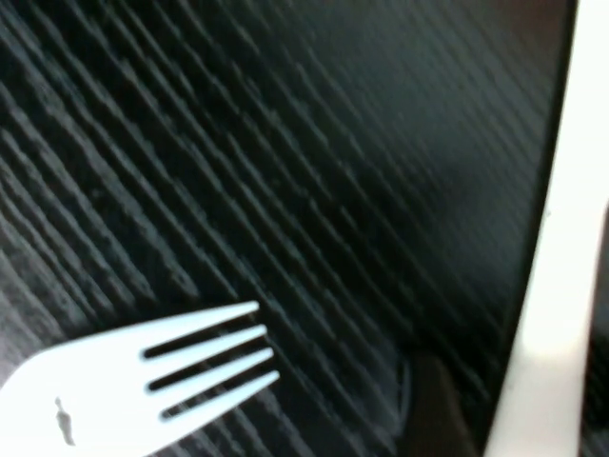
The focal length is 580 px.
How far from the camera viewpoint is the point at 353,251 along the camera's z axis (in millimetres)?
120

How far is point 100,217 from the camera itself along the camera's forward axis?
117mm

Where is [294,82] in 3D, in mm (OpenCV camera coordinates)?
(-2, -32, 116)

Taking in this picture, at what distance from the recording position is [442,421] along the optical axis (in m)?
0.088

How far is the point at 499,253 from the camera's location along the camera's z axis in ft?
0.401

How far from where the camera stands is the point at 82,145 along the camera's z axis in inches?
4.54

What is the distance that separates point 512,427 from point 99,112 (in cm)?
10.8

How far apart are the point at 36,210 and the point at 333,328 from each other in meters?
0.065

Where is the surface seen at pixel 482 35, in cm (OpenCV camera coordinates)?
(3.6, -4.1, 11.6)

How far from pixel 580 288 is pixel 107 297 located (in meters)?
0.099

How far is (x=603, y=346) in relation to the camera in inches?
4.93

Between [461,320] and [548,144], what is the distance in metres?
0.041

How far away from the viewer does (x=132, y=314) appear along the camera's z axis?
0.390ft

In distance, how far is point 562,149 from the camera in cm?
12.0

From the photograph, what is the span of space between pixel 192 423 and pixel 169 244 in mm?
36

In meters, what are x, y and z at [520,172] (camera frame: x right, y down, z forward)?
(0.045, -0.014, 0.120)

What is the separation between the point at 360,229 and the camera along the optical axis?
120 millimetres

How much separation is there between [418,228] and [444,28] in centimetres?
4.0
